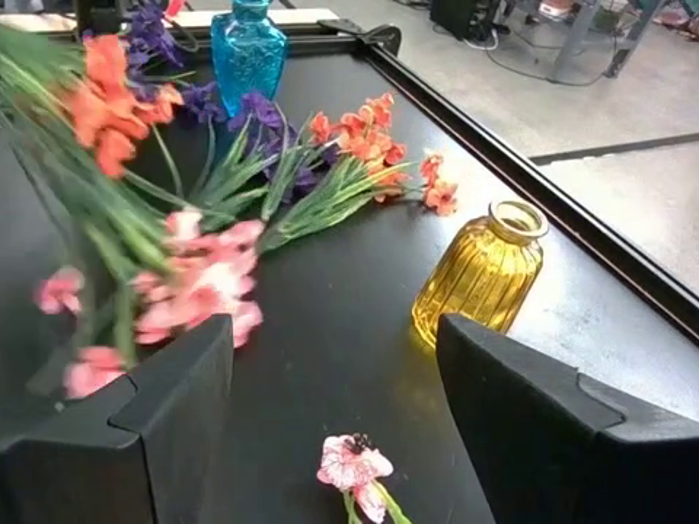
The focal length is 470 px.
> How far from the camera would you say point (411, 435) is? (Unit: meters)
0.293 meters
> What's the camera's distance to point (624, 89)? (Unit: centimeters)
329.3 centimeters
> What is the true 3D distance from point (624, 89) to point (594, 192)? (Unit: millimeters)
1495 millimeters
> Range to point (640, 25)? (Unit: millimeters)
3176 millimeters
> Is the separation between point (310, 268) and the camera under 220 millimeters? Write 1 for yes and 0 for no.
0
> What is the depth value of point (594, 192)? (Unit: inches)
89.1 inches
